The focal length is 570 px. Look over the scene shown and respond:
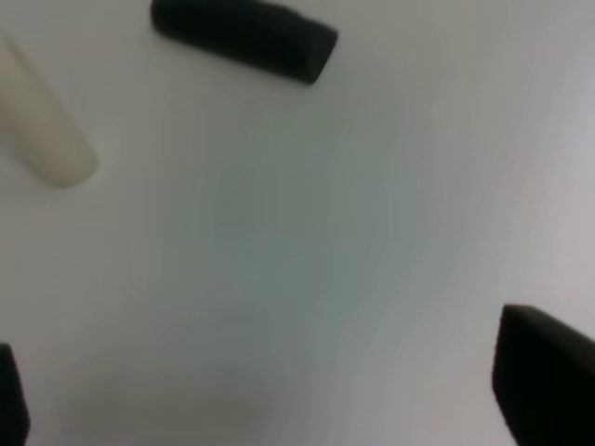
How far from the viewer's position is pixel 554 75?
48.0 cm

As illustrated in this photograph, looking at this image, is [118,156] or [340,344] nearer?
[340,344]

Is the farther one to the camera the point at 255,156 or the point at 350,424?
the point at 255,156

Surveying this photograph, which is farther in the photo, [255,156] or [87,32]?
[87,32]

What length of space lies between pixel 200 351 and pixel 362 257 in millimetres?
132

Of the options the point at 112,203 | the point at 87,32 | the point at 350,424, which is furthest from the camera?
the point at 87,32

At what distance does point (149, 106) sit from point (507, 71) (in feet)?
1.03

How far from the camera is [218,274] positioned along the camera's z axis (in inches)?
16.60

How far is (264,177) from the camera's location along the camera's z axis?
46.2 cm

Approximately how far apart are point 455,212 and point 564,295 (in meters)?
0.09

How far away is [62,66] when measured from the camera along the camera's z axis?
0.56m

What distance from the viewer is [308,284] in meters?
0.41

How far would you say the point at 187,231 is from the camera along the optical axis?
1.456 ft

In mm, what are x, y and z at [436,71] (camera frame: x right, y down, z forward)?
(116, -143, 499)

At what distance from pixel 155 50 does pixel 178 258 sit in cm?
23.6

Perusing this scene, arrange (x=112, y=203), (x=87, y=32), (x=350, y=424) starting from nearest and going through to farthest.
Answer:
(x=350, y=424)
(x=112, y=203)
(x=87, y=32)

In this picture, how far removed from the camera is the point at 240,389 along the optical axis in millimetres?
377

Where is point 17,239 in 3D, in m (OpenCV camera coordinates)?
(-0.229, 0.003, 0.460)

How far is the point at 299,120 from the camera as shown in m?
0.49

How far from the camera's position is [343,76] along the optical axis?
1.668 feet

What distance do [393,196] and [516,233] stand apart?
92 mm

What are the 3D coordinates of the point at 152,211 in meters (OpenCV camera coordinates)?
(-0.120, -0.019, 0.458)

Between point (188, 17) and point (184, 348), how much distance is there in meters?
0.31
